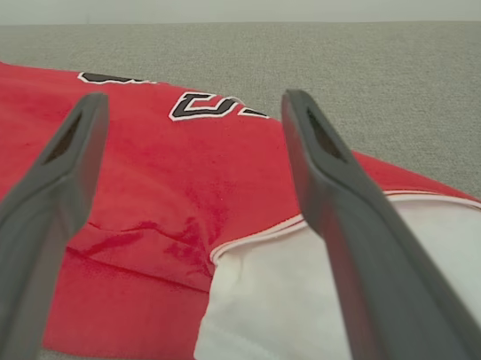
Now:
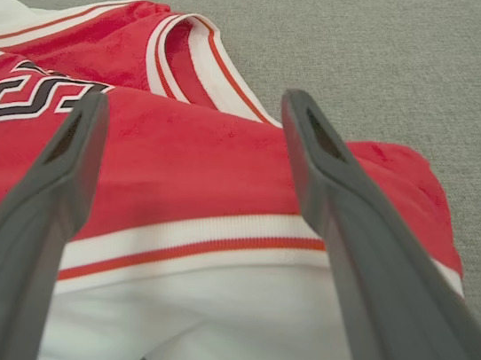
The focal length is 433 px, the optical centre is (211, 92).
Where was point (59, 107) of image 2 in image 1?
hidden
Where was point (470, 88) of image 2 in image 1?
[423, 155]
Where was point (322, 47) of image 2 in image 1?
hidden
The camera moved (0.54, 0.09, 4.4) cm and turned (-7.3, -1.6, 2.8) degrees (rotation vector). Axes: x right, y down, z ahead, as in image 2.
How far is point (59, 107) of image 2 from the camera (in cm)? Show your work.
Same point in image 1: hidden, so can't triangulate
Depth ≈ 20.4 cm
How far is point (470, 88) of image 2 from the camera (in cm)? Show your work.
Same point in image 1: (423, 155)
Lens distortion: small
Without the rotation = (423, 155) rotated by (7.3, 1.6, -2.8) degrees = (438, 89)
Shift in x = 438 - 470 = -32 px
Pixels from centre = 438 - 211 = 227 px
Depth = (focal length * move right - pixels from centre * move ahead) / shift = (433 * 0.54 - 227 * 4.4) / (-32) = (233.82 - 998.8) / (-32) = -764.98 / (-32) = 23.9 cm
